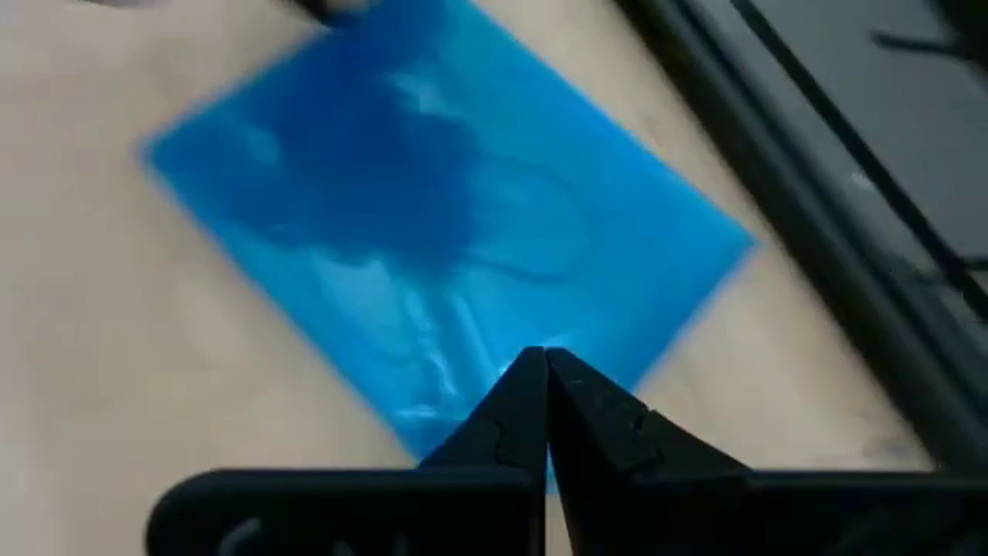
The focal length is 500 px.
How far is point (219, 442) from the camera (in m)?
0.147
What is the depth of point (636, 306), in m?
0.172
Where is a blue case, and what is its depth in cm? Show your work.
Pixel: (460, 226)
Edge pixels: (310, 339), (575, 93)
Size in the image = √((575 − 310)² + (339 − 93)²) = 362 px
Actual size ≈ 13.8 cm
Distance = focal length × actual size ÷ size in the image = 500 × 13.8 ÷ 362 = 19.1 cm
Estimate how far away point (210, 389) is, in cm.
15.1
